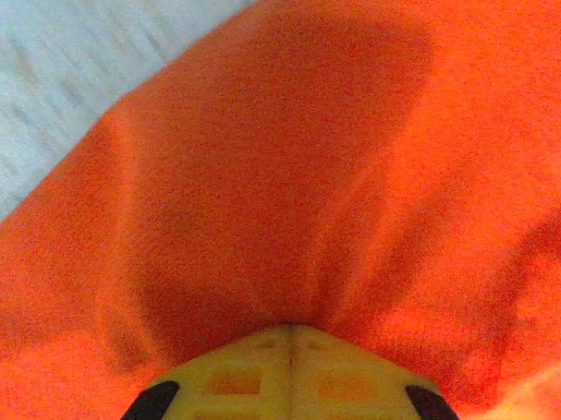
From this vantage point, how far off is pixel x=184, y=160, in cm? 7.8 centimeters.
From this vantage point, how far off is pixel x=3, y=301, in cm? 8.8 centimeters.
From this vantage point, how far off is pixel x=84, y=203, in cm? 8.4 centimeters.
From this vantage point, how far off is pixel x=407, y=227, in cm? 8.1 centimeters.
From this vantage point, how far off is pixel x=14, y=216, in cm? 8.6 centimeters.
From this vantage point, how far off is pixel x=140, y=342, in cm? 8.7 centimeters.
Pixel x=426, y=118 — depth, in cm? 7.7 centimeters.
